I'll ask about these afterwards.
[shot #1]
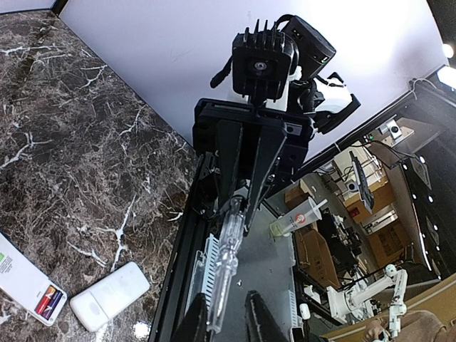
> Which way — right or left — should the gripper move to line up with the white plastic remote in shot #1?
Left.
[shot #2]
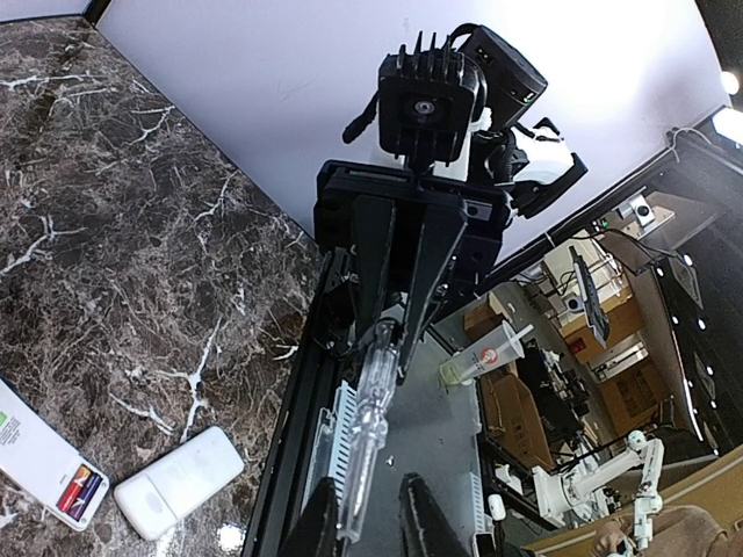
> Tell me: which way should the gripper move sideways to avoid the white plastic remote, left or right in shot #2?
Right.
